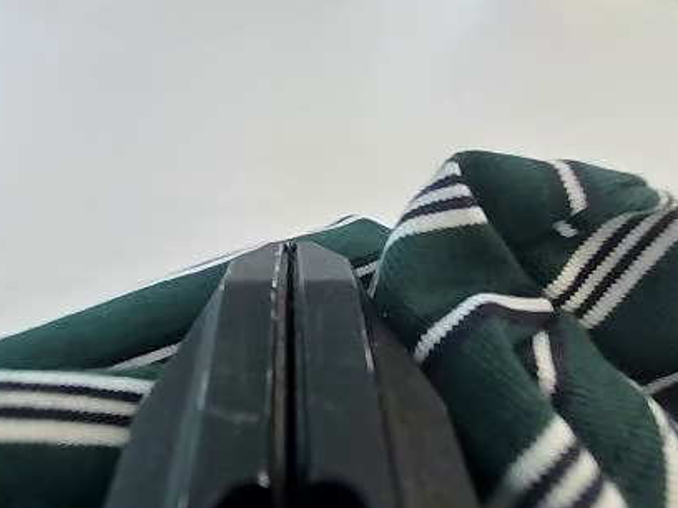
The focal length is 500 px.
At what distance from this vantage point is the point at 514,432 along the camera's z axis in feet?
0.224

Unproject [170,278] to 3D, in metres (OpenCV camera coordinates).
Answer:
(-0.032, 0.005, 0.094)

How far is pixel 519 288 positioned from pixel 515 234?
18 millimetres

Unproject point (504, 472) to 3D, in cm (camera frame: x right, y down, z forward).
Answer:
(2.0, 2.7, 6.6)

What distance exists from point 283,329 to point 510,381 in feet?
0.104

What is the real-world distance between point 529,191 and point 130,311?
8.0 centimetres

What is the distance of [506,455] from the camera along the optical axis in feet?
0.219

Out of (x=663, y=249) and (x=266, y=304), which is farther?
(x=663, y=249)

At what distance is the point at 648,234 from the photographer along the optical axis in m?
0.111

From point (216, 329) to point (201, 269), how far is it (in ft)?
0.134

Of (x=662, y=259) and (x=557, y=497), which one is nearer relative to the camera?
(x=557, y=497)

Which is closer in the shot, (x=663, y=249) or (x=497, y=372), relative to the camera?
(x=497, y=372)

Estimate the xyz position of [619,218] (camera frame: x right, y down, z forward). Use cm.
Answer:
(5.6, -0.7, 11.1)

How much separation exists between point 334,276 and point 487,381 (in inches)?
1.10

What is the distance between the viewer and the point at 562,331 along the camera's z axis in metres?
0.093

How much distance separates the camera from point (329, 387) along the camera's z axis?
0.062 metres

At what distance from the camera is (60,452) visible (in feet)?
0.210

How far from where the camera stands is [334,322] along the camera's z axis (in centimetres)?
7.2

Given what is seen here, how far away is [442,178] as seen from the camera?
0.099 m

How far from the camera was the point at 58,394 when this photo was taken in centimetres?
6.9

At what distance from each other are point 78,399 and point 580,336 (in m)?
0.084
